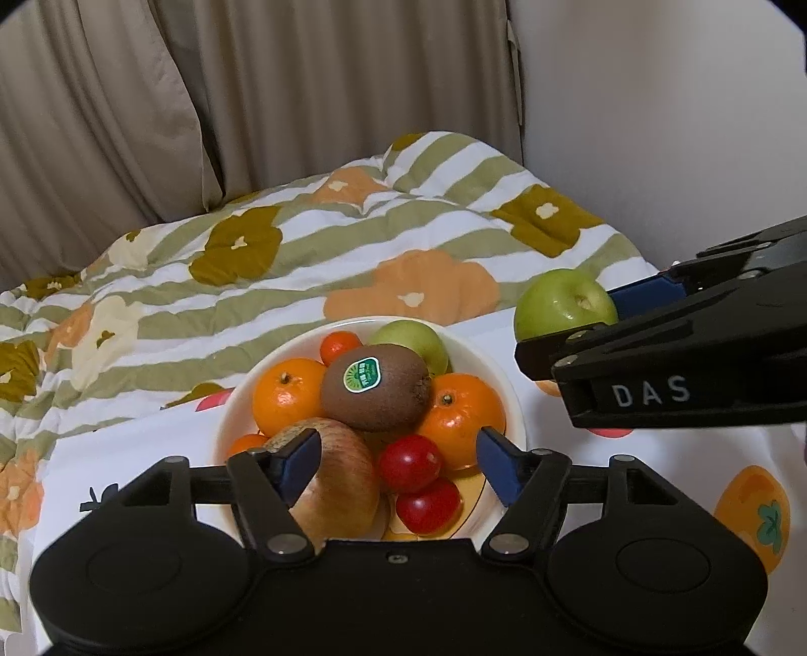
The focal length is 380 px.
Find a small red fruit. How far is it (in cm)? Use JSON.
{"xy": [410, 463], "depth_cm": 17.9}
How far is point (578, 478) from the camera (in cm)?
8.8
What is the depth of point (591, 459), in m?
0.216
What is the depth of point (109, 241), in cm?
102.2
